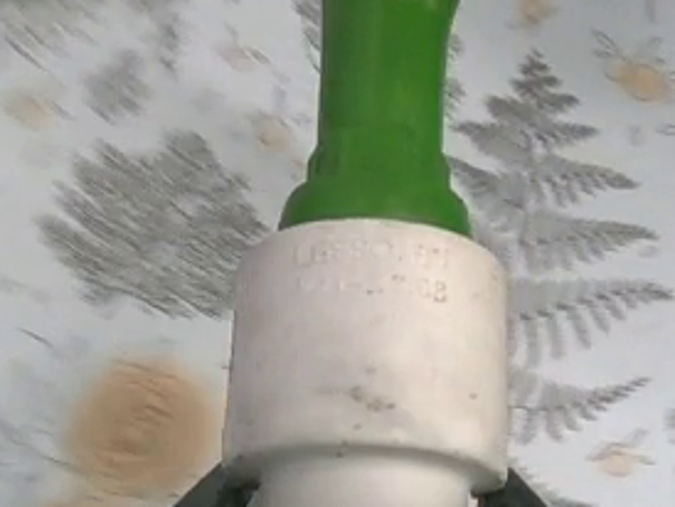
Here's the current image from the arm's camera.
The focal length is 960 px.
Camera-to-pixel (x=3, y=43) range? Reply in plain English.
The depth at pixel (x=3, y=43) is 31.1 centimeters.

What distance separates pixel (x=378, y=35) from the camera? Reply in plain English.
Relative to the camera, pixel (x=378, y=35) sits at a depth of 14.0 centimeters.

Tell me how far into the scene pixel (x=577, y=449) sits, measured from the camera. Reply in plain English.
The range from the camera to pixel (x=577, y=449) is 28.0 centimeters.

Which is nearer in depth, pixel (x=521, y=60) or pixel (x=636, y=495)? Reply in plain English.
Between pixel (x=521, y=60) and pixel (x=636, y=495), the lens is nearest to pixel (x=636, y=495).

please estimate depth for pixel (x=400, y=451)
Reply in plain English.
From the viewpoint of this photo, pixel (x=400, y=451) is 11.3 centimeters away.

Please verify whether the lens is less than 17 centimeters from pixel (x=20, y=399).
no

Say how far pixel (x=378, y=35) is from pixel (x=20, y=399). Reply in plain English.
The actual distance between pixel (x=378, y=35) and pixel (x=20, y=399) is close to 18.3 centimeters.

